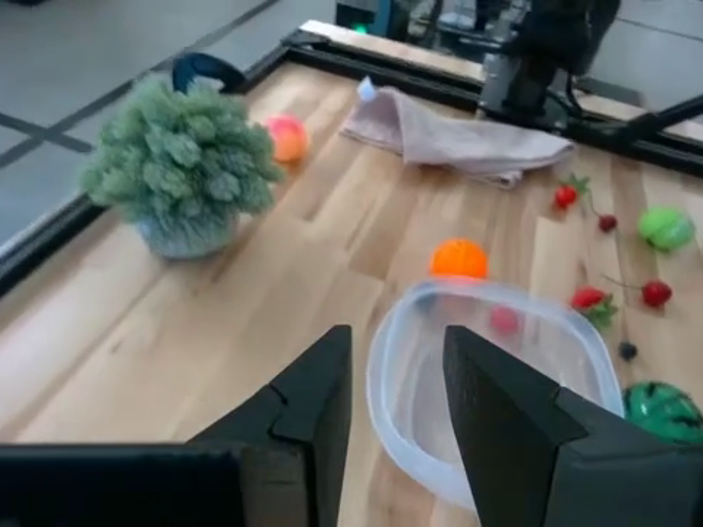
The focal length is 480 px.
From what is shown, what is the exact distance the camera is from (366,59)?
0.750m

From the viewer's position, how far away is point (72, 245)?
42.2 cm

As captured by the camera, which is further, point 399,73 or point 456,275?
point 399,73

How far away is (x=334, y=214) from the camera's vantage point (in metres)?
0.494

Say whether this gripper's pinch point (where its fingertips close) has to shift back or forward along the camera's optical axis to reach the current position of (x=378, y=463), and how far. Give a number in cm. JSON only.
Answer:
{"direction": "forward", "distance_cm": 21.2}

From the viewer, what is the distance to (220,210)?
0.371 meters

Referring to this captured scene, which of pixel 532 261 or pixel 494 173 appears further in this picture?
pixel 494 173

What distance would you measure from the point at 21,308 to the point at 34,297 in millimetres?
12

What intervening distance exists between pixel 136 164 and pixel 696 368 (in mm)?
492

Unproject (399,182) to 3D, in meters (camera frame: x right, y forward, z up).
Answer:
(0.055, 0.549, 0.094)

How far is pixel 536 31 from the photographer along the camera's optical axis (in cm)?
58.8

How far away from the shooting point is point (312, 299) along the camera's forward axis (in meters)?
0.412

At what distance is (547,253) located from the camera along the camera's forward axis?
0.491 m

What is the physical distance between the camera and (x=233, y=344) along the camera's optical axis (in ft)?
1.224

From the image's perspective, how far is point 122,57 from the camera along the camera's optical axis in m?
2.834

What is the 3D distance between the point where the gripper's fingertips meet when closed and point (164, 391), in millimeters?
285

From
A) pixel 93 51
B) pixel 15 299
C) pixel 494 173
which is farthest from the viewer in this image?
pixel 93 51

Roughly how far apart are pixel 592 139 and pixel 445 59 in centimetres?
28.1

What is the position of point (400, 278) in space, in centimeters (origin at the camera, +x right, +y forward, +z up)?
(4.6, 44.1, -1.4)

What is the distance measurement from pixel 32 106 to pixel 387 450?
279.3 centimetres

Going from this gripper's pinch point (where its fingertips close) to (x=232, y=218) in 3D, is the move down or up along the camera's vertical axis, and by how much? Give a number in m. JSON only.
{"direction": "up", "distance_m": 0.056}

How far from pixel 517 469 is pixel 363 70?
0.721 m

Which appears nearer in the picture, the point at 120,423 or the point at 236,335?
the point at 120,423

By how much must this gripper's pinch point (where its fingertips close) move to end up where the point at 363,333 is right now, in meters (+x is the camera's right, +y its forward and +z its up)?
(-0.003, 0.284, -0.038)

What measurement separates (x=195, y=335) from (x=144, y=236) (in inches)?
3.41

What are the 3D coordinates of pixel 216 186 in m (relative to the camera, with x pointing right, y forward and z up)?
(-0.098, 0.346, 0.056)

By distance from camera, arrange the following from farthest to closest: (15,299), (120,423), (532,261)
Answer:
(532,261)
(15,299)
(120,423)
